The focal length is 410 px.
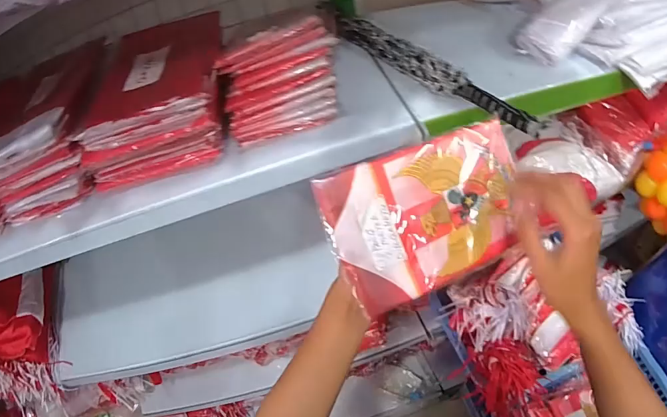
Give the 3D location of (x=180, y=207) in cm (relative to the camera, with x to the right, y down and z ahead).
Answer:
(-19.8, 0.5, 49.9)

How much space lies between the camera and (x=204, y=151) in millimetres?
475

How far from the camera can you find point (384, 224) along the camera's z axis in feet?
1.25

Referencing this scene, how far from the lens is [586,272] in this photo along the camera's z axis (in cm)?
28.6

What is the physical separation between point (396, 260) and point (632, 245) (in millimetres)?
1333

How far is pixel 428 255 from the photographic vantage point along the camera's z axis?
1.269 ft

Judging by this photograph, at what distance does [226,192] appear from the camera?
0.49 m

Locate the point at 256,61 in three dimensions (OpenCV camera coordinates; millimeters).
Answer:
(-100, -171, 470)

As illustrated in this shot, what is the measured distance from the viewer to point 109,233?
512 millimetres

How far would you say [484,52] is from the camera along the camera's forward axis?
0.57 metres

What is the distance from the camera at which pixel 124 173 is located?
1.552ft

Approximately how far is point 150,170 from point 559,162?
0.70m

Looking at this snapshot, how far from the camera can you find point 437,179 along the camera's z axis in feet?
1.28

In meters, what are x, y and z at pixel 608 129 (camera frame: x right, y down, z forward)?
(0.599, -0.162, 0.740)
